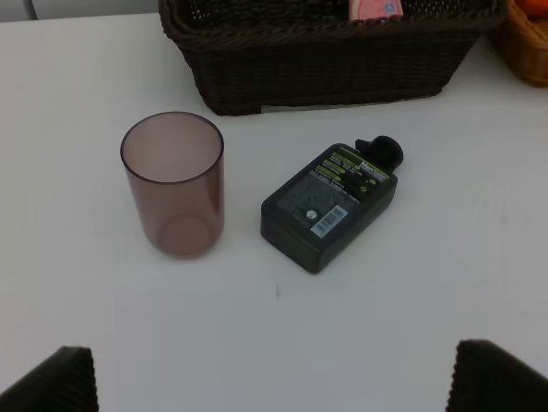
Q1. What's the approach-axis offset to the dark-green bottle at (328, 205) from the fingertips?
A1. 30.1cm

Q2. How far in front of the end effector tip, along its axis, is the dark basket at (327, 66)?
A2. 41.2cm

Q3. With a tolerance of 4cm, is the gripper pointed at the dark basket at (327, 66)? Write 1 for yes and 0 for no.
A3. 0

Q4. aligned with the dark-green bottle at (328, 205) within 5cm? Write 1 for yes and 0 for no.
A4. 0

